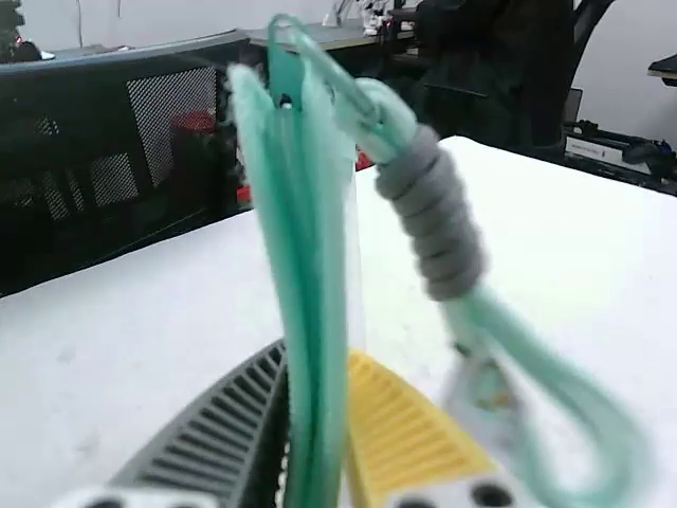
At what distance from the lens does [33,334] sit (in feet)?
1.387

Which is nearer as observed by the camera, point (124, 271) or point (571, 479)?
point (571, 479)

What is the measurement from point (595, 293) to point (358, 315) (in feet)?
0.684

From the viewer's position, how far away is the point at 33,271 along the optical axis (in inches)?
22.69

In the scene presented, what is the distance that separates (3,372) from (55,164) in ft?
0.831

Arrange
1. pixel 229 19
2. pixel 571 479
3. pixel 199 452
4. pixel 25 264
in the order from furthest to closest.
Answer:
pixel 229 19
pixel 25 264
pixel 571 479
pixel 199 452

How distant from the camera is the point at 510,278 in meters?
0.447

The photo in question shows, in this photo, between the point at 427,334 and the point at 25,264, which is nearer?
the point at 427,334

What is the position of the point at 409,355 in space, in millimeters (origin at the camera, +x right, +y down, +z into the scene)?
(55, 80, 369)

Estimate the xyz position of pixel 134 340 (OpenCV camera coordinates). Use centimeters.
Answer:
(-17.3, 7.5, 40.6)

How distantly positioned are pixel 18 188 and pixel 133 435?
355mm

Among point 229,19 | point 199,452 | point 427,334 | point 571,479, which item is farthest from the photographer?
point 229,19

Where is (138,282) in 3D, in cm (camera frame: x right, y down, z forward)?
(-20.3, 3.1, 48.3)

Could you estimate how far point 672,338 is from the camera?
0.364m

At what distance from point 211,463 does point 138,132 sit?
0.571 m

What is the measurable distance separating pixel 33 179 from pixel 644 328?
61.6cm

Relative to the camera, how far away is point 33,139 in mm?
510

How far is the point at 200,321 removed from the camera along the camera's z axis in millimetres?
421

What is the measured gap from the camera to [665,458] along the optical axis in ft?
0.913

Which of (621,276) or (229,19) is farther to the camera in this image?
(229,19)

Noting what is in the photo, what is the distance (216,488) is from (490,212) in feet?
1.736

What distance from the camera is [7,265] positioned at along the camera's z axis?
1.824 ft

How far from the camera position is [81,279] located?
1.621 feet
